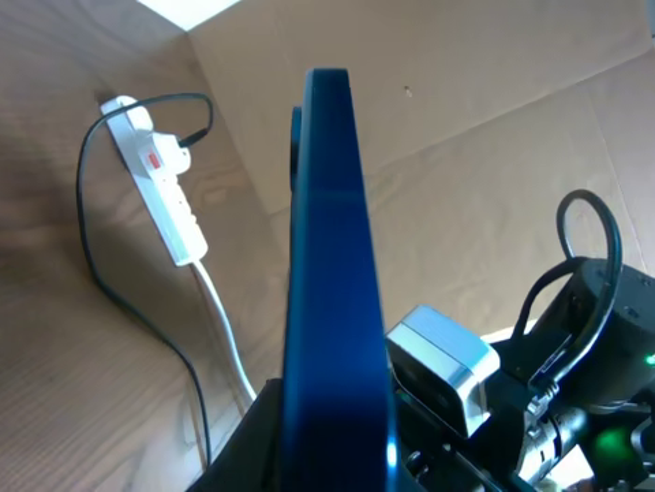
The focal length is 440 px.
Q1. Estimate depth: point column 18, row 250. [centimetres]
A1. ~32.7 cm

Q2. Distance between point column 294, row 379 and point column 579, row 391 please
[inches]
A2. ~8.7 in

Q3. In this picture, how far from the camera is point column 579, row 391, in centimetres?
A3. ~22.4 cm

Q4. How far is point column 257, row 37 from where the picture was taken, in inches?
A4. ~34.2 in

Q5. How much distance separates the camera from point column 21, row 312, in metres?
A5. ~0.310 m

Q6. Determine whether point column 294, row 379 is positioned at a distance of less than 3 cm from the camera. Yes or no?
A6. No

